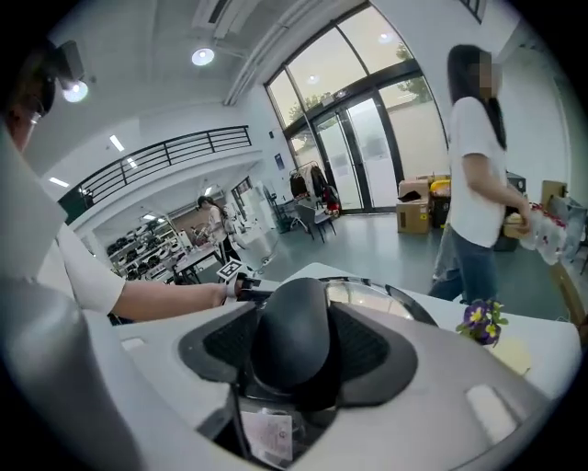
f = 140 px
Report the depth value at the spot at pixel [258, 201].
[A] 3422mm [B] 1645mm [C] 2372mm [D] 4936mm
D
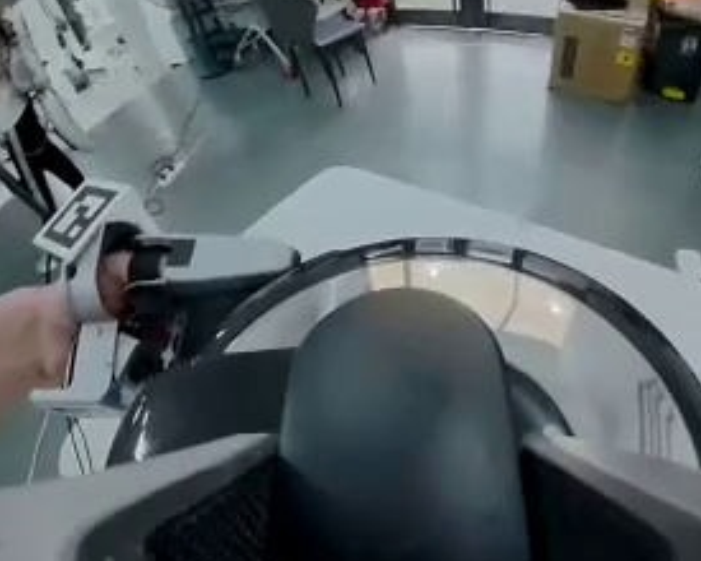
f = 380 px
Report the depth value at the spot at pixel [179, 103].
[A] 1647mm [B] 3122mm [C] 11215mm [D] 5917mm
B
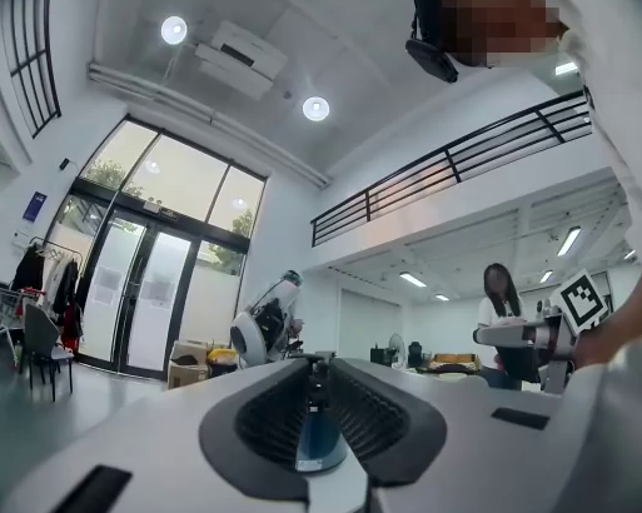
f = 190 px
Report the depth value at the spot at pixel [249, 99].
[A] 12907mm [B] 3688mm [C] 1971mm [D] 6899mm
B
